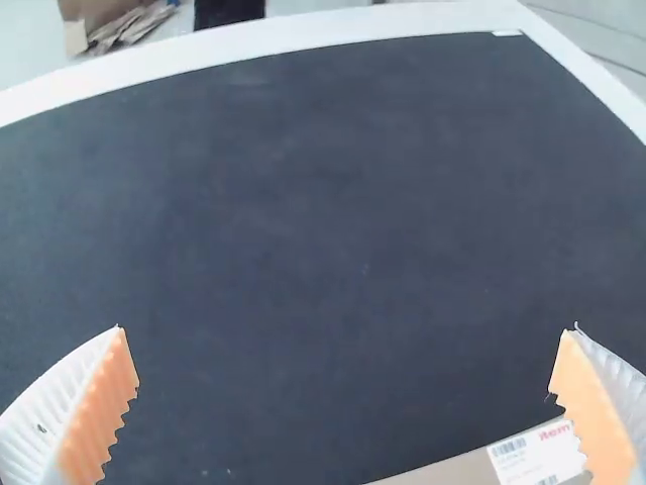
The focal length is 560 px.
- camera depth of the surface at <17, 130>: 698 millimeters
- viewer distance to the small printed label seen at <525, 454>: 334 millimeters
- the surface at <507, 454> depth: 334 millimeters
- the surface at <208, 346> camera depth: 485 millimeters
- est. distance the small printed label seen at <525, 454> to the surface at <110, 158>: 593 millimeters
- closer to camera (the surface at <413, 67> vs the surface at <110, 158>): the surface at <110, 158>
